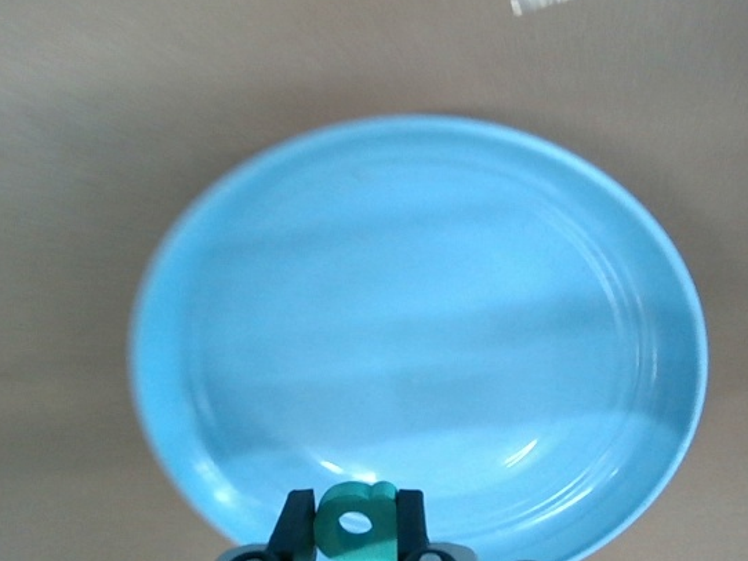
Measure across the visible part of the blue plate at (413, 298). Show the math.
Actual span ≈ 18.6 cm
Edges: (135, 305), (707, 374)
Span in the image = √((707 − 135)² + (374 − 305)²) = 576 px
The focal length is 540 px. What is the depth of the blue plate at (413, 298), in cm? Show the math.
Distance = focal length × actual span ÷ span in the image = 540 × 18.6 ÷ 576 = 17.4 cm
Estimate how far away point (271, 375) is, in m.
0.205
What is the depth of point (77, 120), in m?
0.172
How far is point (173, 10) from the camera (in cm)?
15.6
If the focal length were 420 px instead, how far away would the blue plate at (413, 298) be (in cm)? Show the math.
Distance = focal length × actual span ÷ span in the image = 420 × 18.6 ÷ 576 = 13.6 cm
